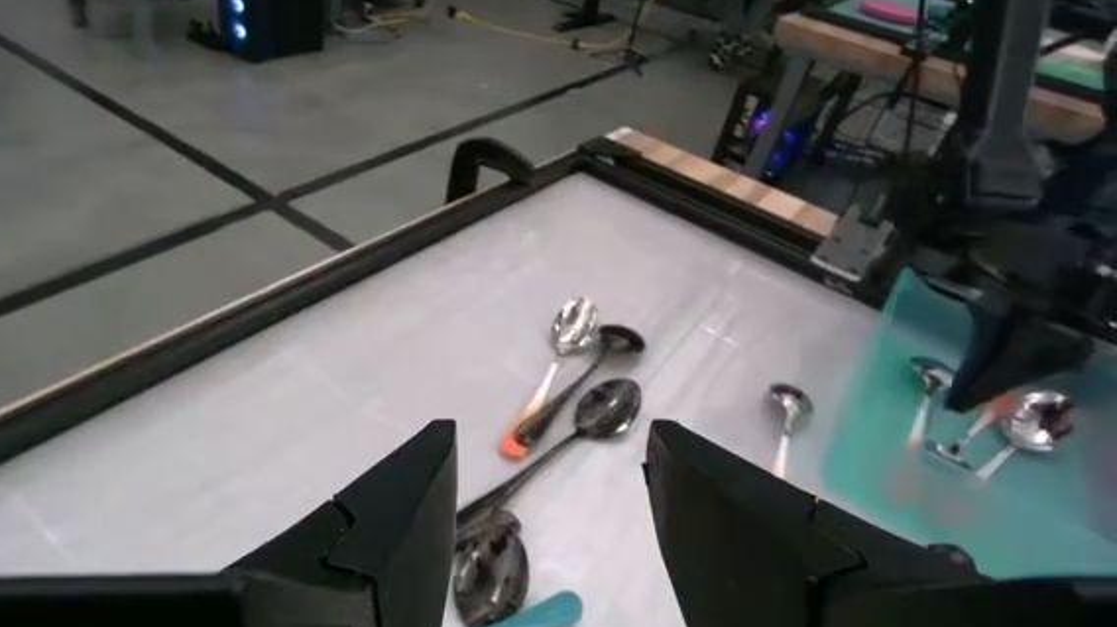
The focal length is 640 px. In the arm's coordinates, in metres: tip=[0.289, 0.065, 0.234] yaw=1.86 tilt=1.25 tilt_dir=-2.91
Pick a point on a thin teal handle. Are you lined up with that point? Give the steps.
Thin teal handle: at (551, 616)
Going straight down, the gripper lands: below the image
Offset right in the image ≈ 0.060 m
Offset up in the image ≈ 0.093 m
Image right, in the arm's axes = (cos(yaw), sin(yaw)) = (cos(1.86), sin(1.86)) = (-0.285, 0.958)
Image up, in the arm's axes = (-sin(yaw), cos(yaw)) = (-0.958, -0.285)
Move = offset right · image right + offset up · image up = 0.060 · (-0.285, 0.958) + 0.093 · (-0.958, -0.285) = (-0.106, 0.031) m
Goal = tip + move = (0.289, 0.065) + (-0.106, 0.031) = (0.183, 0.096) m
Distance to move = √((-0.106)² + 0.031²) = 0.110 m
Lined up (within 0.02 m)? 0.110 ≥ 0.02, so no
